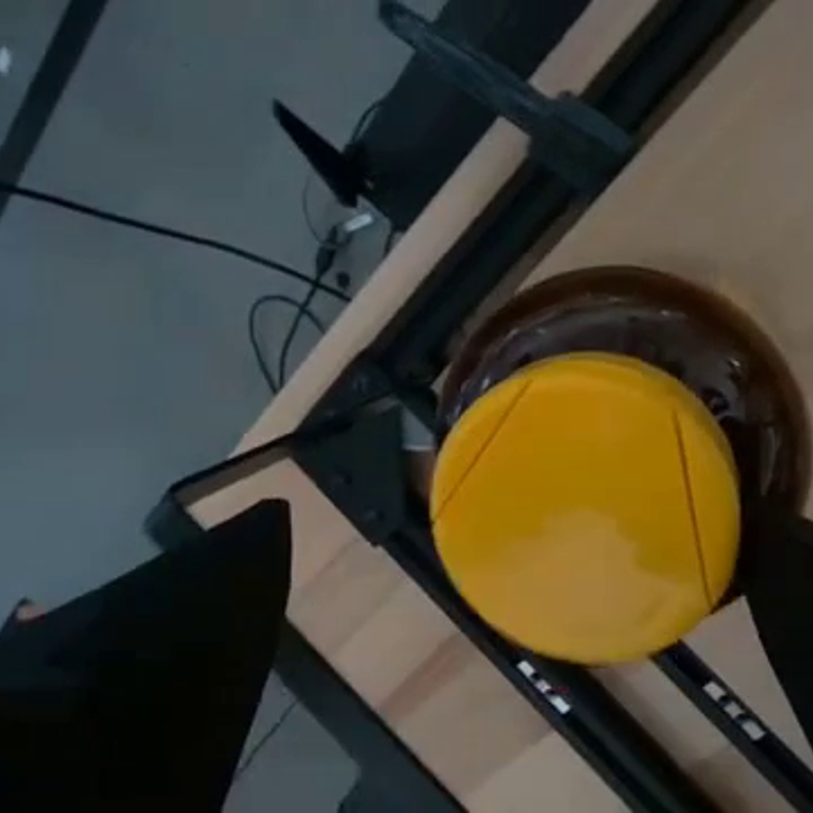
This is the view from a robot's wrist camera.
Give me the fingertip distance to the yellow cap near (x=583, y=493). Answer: 1.1 cm away.
